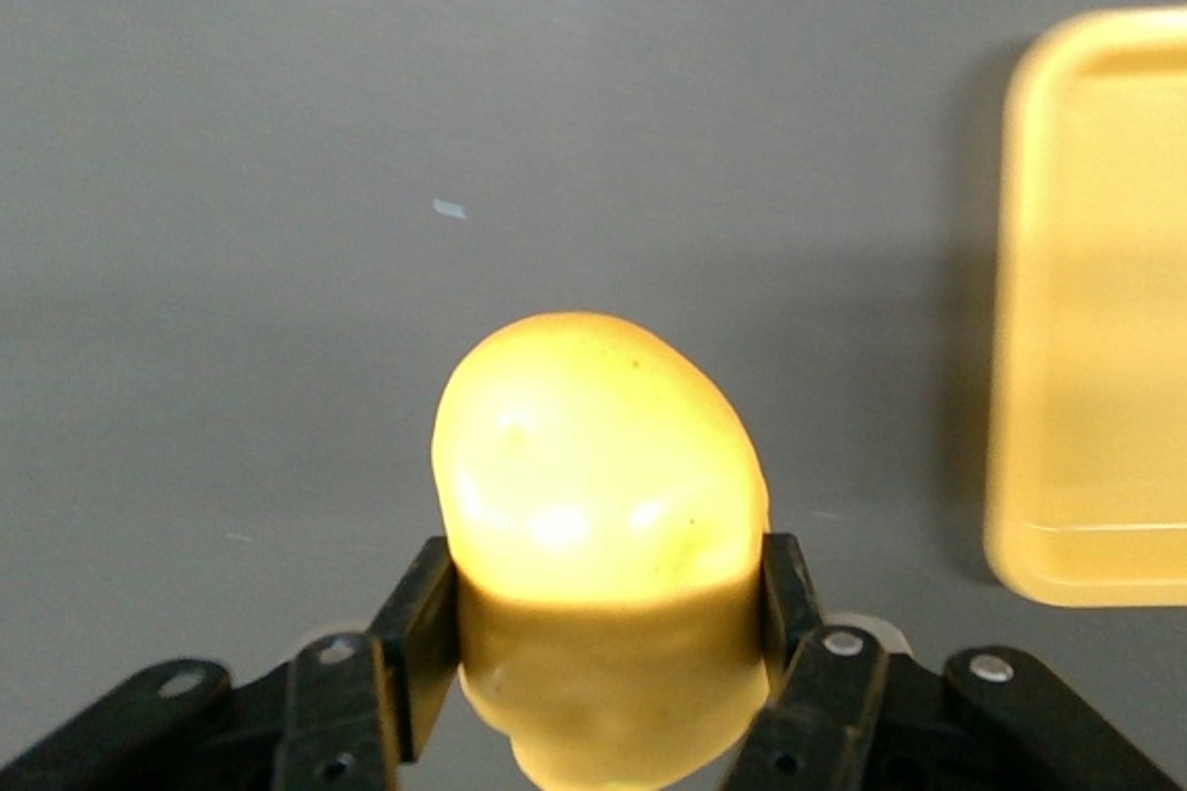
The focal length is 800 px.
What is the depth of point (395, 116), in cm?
35.8
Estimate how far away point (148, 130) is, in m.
0.366
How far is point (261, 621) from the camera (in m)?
0.429
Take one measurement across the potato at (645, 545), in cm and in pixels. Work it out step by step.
Real size ≈ 5.8 cm
Edges: (456, 571), (768, 529)
Apparent size = √((768 − 456)² + (571 − 529)²) = 315 px
